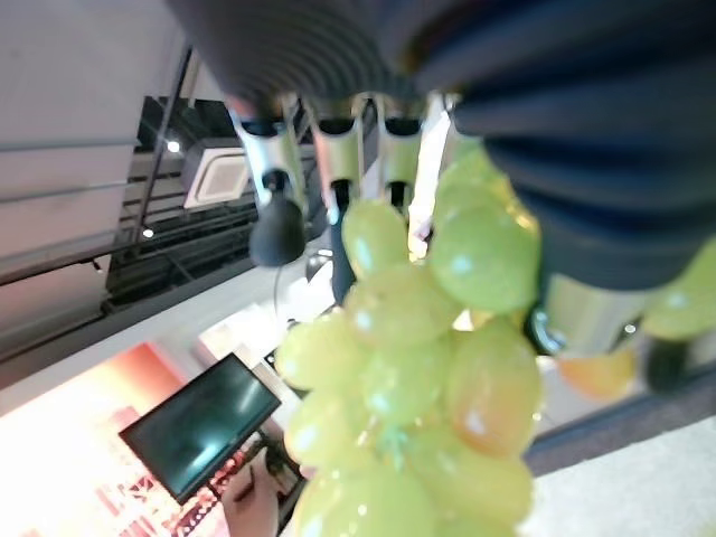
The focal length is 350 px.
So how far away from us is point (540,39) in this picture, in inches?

1.7 inches

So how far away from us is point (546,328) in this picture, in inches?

3.2 inches

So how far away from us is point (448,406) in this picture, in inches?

3.7 inches

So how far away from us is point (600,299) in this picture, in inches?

2.6 inches

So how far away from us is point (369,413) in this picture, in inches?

4.0 inches

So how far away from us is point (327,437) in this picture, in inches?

4.0 inches

